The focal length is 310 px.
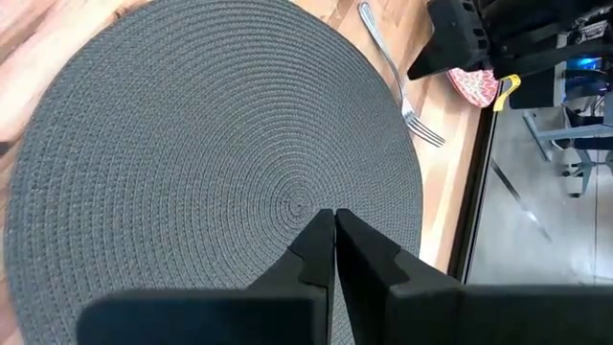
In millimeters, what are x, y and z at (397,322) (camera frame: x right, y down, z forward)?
(16, 26, 53)

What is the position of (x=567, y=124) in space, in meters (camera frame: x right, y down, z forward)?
(1.966, -0.359, 2.303)

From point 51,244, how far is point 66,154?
49 millimetres

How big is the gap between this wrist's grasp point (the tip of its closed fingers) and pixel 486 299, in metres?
0.076

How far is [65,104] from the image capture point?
0.172 metres

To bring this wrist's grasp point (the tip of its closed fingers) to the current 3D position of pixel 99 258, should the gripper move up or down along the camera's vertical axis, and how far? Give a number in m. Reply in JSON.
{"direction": "down", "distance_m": 0.032}

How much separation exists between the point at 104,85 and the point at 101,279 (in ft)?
0.374

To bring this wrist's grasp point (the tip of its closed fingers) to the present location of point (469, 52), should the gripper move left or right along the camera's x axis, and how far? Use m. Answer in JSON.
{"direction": "right", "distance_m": 0.119}

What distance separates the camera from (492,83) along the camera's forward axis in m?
0.466

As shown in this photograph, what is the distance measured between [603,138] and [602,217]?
4.166 feet

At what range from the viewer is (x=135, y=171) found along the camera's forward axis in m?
0.191

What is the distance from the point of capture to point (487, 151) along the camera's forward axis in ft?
1.483

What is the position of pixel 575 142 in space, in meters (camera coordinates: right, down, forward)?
(2.044, -0.224, 2.326)

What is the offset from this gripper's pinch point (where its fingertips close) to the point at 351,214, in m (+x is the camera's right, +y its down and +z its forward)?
(0.004, -0.005, -0.012)

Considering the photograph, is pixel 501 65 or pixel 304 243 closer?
pixel 304 243

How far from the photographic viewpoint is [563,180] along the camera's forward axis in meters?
2.404

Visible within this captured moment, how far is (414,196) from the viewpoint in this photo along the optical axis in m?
0.359

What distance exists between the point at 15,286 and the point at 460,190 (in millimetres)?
447

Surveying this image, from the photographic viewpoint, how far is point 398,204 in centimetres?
34.1

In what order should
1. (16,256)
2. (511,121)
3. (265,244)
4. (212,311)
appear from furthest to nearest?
(511,121), (265,244), (16,256), (212,311)

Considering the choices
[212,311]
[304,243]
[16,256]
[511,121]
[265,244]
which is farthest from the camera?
[511,121]

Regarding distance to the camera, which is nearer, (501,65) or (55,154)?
(55,154)

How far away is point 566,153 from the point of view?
2.474 m

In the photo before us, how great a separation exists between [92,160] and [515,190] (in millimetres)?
2237

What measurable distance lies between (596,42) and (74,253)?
39.1 centimetres

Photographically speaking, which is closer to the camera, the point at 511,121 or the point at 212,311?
the point at 212,311

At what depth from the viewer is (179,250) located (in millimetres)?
204
